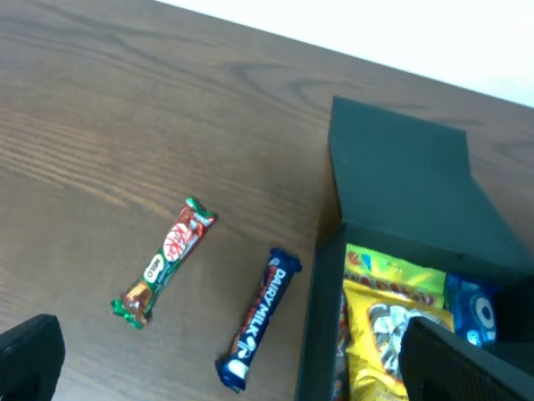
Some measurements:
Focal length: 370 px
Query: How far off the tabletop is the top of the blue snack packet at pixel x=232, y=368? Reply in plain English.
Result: Its top is 2.9 centimeters up.
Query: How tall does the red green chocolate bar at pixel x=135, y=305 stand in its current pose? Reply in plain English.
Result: Its top is 3.0 centimeters up.
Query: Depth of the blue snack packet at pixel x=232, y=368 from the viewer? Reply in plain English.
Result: Maybe 32.8 centimeters.
